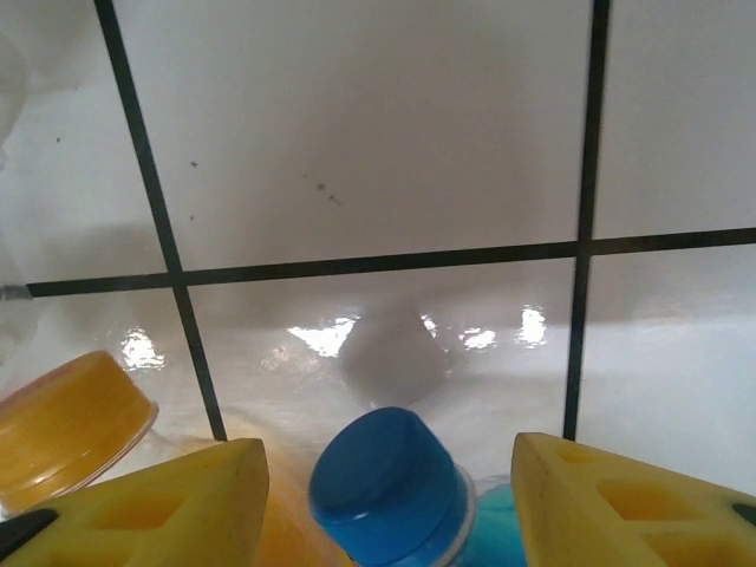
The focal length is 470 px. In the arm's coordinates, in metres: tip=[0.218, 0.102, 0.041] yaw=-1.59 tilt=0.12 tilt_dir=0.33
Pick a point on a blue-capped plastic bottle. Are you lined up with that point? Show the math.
Blue-capped plastic bottle: at (380, 478)
Spot straight below the gripper: (388, 460)
Offset right in the picture ≈ -0.001 m
Offset up in the picture ≈ -0.002 m
Picture right, in the arm's axes = (cos(yaw), sin(yaw)) = (cos(-1.59), sin(-1.59)) = (-0.019, -1.000)
Picture up, in the arm's axes = (-sin(yaw), cos(yaw)) = (1.000, -0.019)
Move = offset right × picture right + offset up × picture up = -0.001 × (-0.019, -1.000) + (-0.002) × (1.000, -0.019) = (-0.002, 0.001) m
Goal = tip + move = (0.218, 0.102) + (-0.002, 0.001) = (0.216, 0.103) m
Distance to move = √((-0.002)² + 0.001²) = 0.002 m
Lined up (within 0.02 m)? 0.002 < 0.02, so yes
